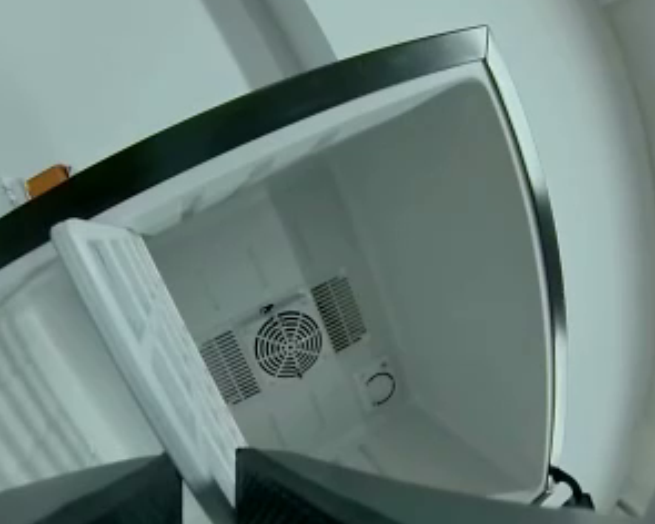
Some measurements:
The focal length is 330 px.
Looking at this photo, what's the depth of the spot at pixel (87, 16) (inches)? 22.7in.
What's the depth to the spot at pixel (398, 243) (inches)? 14.4in or so.
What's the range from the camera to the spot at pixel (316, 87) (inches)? I'd say 6.2in.
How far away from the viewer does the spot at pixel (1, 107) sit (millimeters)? Approximately 493mm.
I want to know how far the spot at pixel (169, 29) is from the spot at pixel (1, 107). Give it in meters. My estimate is 0.449m.
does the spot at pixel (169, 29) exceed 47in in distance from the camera no
